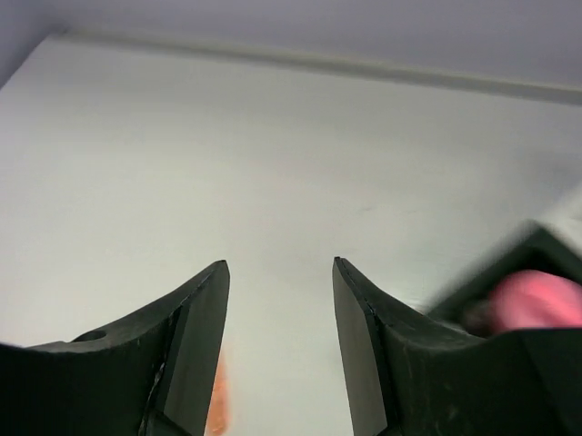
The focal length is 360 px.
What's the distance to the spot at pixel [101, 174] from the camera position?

468 millimeters.

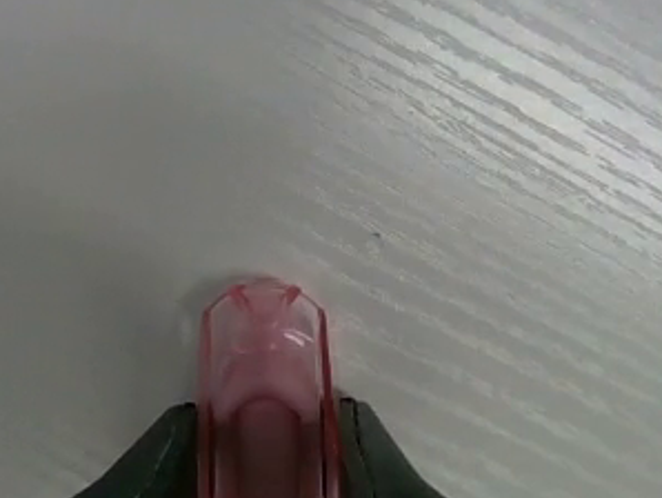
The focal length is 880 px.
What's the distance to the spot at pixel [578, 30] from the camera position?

143 millimeters.

